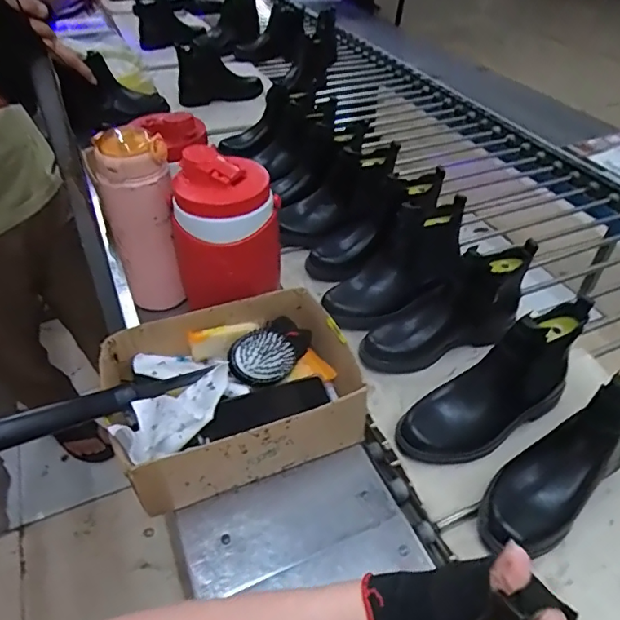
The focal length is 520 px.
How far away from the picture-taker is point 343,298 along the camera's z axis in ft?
2.738

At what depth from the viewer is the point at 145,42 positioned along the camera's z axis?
6.030ft

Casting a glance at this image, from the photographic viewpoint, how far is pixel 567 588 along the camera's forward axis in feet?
1.778

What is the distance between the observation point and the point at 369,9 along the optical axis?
224.8 centimetres

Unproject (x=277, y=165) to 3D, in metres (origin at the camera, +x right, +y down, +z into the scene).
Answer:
(-0.069, -0.312, 1.121)

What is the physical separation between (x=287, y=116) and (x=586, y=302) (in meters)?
0.705

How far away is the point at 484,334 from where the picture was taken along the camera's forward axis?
2.533 feet

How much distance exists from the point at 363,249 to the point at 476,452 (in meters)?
0.393

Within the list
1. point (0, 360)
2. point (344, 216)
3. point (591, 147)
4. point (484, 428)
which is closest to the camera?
point (484, 428)

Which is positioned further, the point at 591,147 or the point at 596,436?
the point at 591,147

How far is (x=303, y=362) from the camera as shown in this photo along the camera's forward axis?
67.2 cm

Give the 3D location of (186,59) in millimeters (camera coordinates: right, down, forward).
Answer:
(-342, -695, 1440)

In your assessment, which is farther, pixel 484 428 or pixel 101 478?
pixel 101 478

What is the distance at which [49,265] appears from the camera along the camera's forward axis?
1.200 metres

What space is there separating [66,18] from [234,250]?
151.5 centimetres

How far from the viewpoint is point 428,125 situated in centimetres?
139.2

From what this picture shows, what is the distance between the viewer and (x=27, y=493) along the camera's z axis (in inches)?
53.04

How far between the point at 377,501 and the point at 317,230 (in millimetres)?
539

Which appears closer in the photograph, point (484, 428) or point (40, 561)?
point (484, 428)

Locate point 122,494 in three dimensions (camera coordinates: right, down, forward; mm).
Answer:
(-490, 484, 1361)

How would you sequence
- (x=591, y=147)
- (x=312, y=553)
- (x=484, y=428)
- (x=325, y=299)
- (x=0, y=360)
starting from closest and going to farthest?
(x=312, y=553) → (x=484, y=428) → (x=325, y=299) → (x=591, y=147) → (x=0, y=360)

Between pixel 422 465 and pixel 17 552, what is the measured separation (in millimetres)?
1159

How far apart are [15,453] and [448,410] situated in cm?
124.4
